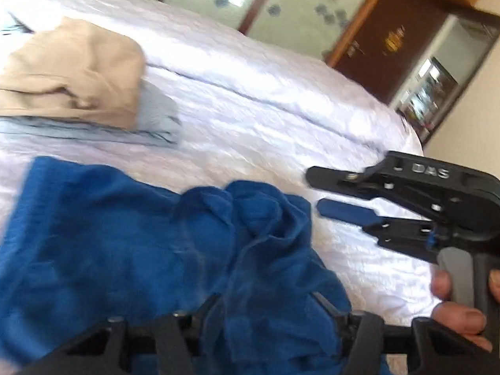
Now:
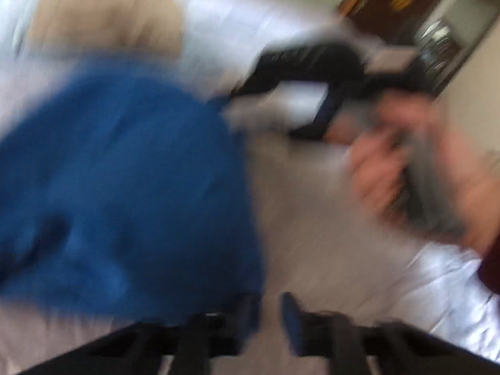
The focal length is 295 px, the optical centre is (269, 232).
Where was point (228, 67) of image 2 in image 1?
[193, 133]
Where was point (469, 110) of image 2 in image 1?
[463, 151]
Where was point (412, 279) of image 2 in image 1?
hidden
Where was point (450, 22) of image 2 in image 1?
[442, 61]
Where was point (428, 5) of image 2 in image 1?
[419, 45]
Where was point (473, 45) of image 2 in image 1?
[465, 84]
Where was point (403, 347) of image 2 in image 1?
on the gripper
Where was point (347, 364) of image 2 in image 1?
on the gripper
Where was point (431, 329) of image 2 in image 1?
out of view
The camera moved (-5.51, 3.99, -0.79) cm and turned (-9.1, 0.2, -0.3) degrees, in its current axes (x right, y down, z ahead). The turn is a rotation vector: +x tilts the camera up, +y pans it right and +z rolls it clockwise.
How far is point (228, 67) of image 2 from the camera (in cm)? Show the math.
Match in image 1: (193, 133)
Lens distortion: too large to triangulate
Estimated depth ≈ 41.4 cm
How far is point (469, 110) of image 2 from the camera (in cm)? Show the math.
Match in image 1: (463, 151)
Lens distortion: too large to triangulate
Estimated depth ≈ 157.9 cm
